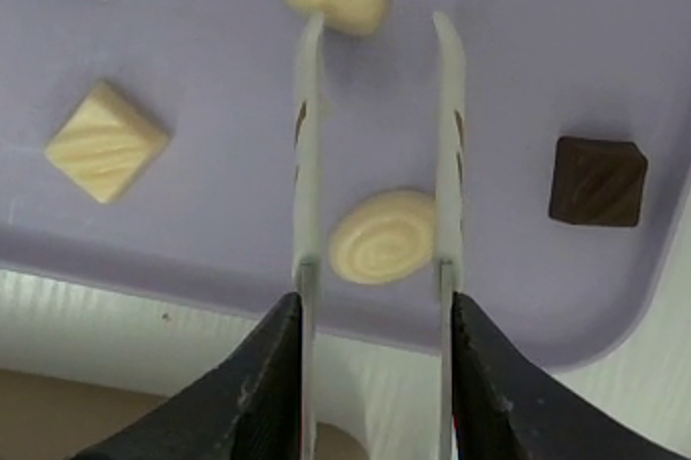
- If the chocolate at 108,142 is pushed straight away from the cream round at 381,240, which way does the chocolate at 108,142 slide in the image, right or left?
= left
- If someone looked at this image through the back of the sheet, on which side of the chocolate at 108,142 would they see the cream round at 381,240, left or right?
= left
